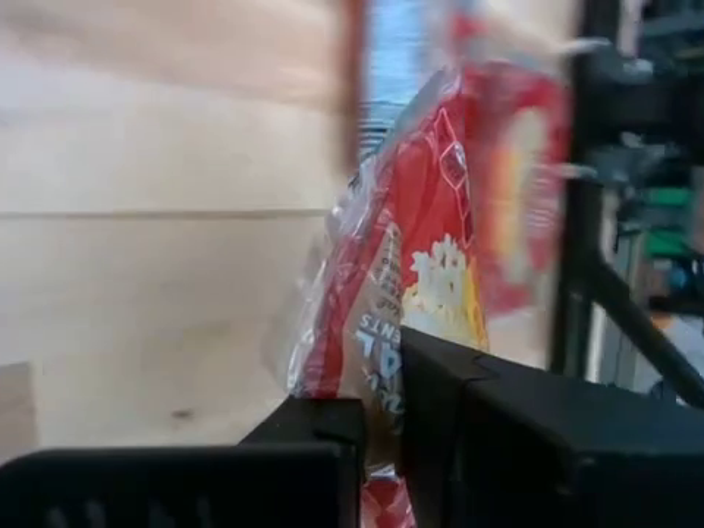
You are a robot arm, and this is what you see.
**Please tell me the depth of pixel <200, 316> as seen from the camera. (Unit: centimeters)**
It's about 19.2cm away.

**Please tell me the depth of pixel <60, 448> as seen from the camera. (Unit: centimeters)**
It's about 15.2cm away.

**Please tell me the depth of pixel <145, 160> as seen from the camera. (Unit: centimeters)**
It's about 16.7cm away.

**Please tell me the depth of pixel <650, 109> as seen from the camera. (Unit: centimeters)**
It's about 40.7cm away.

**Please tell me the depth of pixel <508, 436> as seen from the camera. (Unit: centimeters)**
It's about 3.5cm away.

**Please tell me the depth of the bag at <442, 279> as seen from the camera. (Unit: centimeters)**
It's about 11.9cm away.

